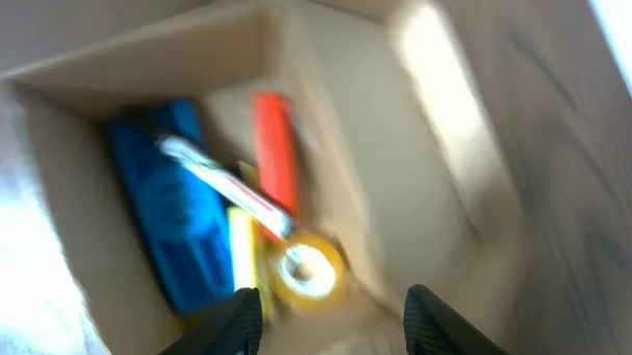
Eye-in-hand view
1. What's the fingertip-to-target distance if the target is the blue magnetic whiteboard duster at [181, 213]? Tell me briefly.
172 millimeters, roughly.
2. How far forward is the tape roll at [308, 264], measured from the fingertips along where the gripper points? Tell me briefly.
137 millimeters more.
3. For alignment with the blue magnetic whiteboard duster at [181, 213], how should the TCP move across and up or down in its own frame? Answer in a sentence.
You'd move 103 millimeters left and 42 millimeters down.
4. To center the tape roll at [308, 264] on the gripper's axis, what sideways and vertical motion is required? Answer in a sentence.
The gripper should go 17 millimeters left and 89 millimeters down.
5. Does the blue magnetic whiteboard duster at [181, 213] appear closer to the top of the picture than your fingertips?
Yes.
